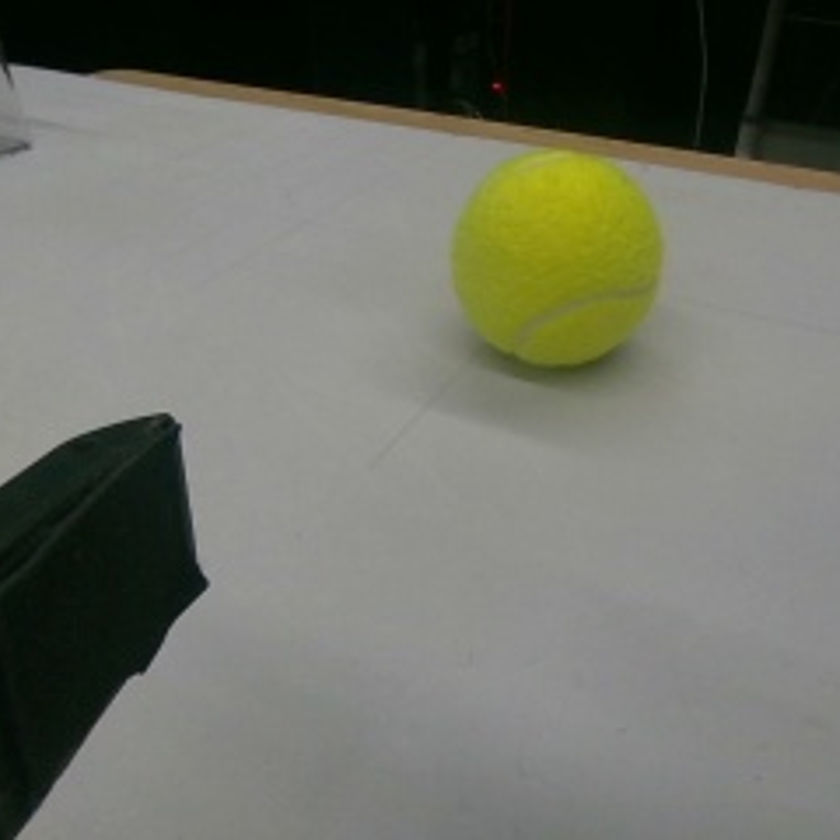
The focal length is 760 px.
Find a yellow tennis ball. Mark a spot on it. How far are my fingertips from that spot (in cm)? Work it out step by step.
Where the fingertips would meet: at (559, 463), depth ≈ 11.2 cm
Yellow tennis ball: at (558, 246), depth ≈ 21.2 cm
Ahead = object depth - fingertip depth = 21.2 - 11.2 = 10.0 cm
Right of the fingertips ≈ 0.8 cm
Down from the fingertips ≈ -5.5 cm
Straight-line distance = √(ahead² + right² + down²) = √(10.0² + 0.8² + (-5.5)²) = 11.4 cm
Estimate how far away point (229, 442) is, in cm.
22.0
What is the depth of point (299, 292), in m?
0.293
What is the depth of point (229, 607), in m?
0.173
